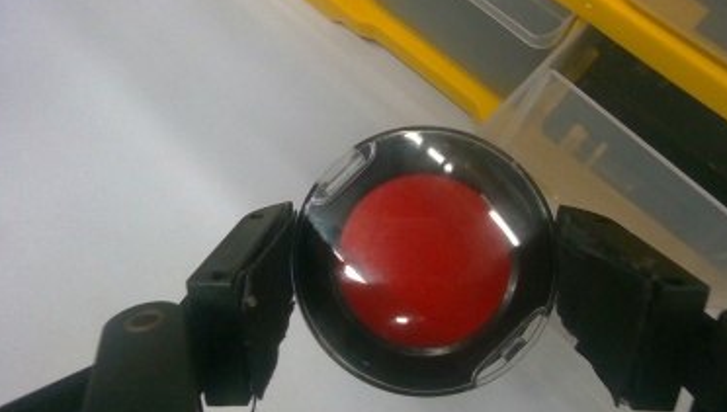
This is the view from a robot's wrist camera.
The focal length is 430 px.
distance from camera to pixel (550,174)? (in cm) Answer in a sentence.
The camera sees pixel (550,174) at a depth of 21.5 cm.
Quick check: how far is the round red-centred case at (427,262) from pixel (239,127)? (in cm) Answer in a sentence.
The vector from the round red-centred case at (427,262) to pixel (239,127) has a length of 20.8 cm.
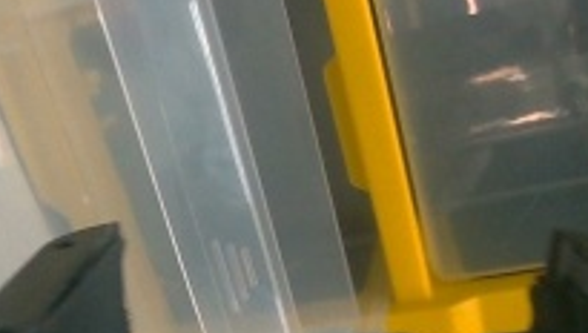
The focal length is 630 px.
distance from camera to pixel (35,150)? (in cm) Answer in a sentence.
The camera sees pixel (35,150) at a depth of 20.2 cm.
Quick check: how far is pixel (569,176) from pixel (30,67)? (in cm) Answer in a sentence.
The vector from pixel (569,176) to pixel (30,67) has a length of 16.6 cm.
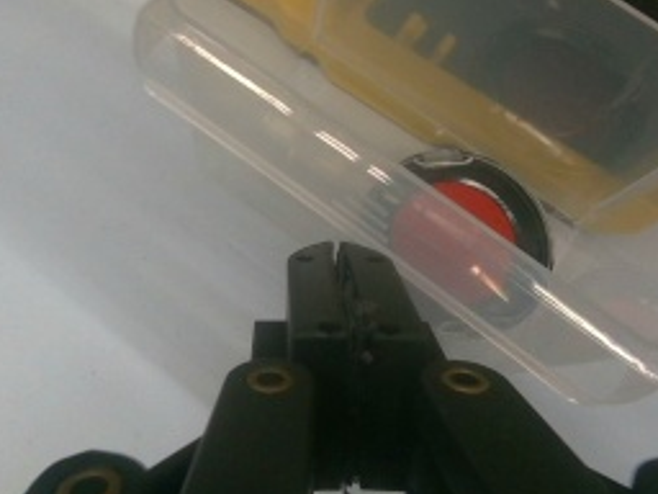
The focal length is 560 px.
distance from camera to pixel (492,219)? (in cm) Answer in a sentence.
The camera sees pixel (492,219) at a depth of 18.4 cm.
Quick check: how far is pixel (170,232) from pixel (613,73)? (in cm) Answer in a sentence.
The vector from pixel (170,232) to pixel (613,73) has a length of 15.1 cm.
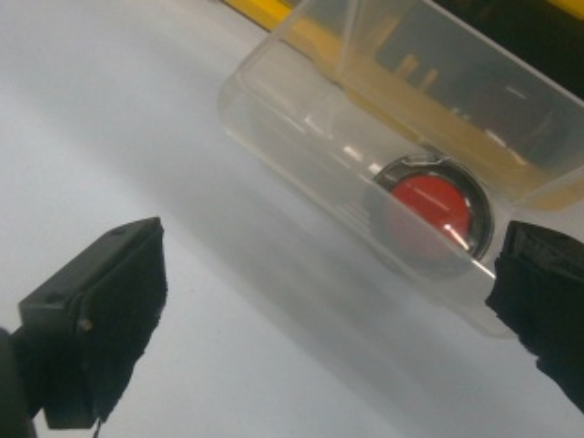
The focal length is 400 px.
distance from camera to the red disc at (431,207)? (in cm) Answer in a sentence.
The camera sees the red disc at (431,207) at a depth of 19.0 cm.
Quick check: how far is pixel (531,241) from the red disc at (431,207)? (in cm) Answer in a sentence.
The vector from pixel (531,241) to the red disc at (431,207) has a length of 10.8 cm.
